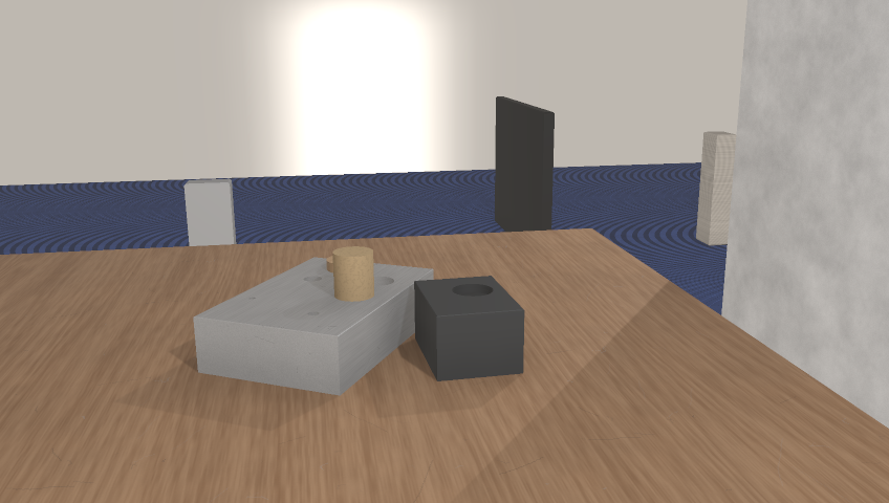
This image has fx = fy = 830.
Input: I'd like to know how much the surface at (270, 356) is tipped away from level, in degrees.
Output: 90
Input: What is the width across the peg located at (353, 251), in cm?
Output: 3.0
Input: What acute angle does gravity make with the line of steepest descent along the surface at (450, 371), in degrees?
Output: 0
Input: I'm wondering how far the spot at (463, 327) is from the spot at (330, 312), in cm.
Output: 9.4
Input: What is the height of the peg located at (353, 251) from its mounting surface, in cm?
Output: 3.4
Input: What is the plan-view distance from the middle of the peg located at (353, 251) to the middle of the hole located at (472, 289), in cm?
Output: 8.8
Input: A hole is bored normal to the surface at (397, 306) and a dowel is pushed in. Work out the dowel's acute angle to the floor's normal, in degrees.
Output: 90
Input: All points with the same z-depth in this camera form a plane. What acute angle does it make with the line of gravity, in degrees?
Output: 15
